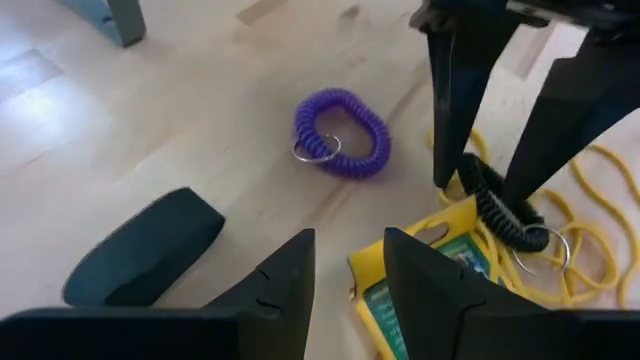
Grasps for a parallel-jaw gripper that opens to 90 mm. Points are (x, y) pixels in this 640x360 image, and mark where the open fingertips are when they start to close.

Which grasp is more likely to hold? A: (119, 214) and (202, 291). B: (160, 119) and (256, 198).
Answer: A

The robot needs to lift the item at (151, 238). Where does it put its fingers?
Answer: [[116, 218], [198, 295]]

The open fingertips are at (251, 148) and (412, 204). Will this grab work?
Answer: No

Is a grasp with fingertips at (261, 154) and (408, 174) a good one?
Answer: No

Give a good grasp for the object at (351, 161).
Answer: [[276, 106], [407, 162]]

